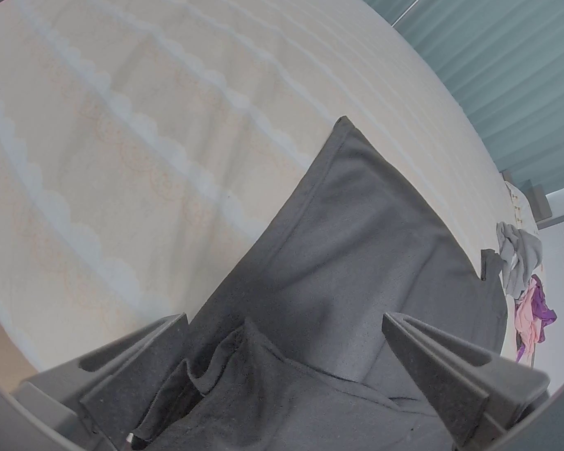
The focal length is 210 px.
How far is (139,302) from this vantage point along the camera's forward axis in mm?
99

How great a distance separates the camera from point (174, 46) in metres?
0.146

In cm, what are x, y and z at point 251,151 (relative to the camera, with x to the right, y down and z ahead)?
(-2.4, -5.6, 15.6)

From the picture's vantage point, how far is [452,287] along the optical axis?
23.9cm

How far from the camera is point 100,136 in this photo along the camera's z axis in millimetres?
106

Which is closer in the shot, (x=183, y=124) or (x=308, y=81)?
(x=183, y=124)

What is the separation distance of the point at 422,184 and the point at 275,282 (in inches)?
10.44

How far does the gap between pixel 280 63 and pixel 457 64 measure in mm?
1392

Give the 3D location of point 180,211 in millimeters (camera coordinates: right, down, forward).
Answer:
(-62, -8, 122)

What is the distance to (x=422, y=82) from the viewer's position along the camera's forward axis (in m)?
0.501

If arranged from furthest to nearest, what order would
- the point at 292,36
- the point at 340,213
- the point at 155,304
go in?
1. the point at 292,36
2. the point at 340,213
3. the point at 155,304

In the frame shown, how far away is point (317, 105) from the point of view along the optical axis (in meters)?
0.208

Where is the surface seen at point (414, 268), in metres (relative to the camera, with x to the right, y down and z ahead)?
(0.143, 0.048, 0.205)

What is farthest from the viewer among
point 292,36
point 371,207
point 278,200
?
point 292,36

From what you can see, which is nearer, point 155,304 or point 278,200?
point 155,304

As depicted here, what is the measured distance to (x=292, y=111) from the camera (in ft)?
0.617

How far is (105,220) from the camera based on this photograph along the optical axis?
10.0cm

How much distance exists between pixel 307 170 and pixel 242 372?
15.6cm

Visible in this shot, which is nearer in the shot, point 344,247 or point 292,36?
point 344,247

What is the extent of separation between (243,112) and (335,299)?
16.7 centimetres

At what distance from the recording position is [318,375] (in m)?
0.131

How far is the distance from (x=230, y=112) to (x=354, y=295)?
0.178 meters

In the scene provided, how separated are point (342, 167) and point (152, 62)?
19.5cm
